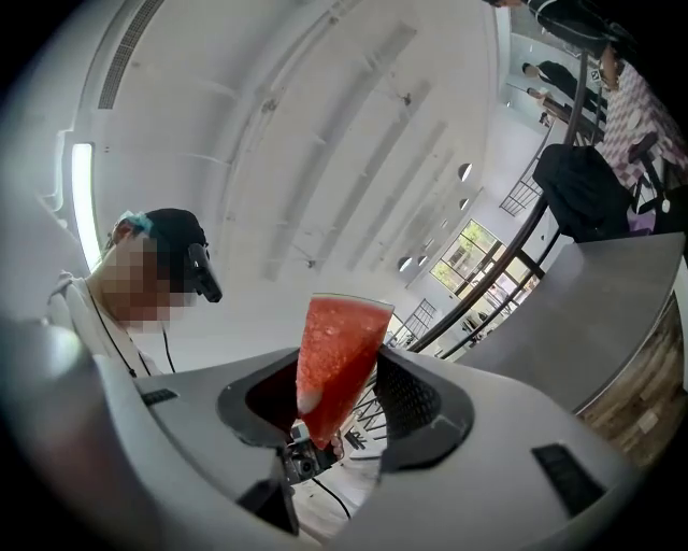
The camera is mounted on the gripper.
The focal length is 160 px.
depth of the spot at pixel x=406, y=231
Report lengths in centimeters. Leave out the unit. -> 589
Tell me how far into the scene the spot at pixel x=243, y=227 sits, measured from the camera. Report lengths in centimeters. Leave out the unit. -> 216
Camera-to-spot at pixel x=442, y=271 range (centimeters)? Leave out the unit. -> 713
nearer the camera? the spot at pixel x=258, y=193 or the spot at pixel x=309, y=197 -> spot at pixel x=258, y=193
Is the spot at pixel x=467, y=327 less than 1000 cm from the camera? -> yes
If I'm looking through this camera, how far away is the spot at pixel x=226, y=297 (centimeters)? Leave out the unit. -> 253
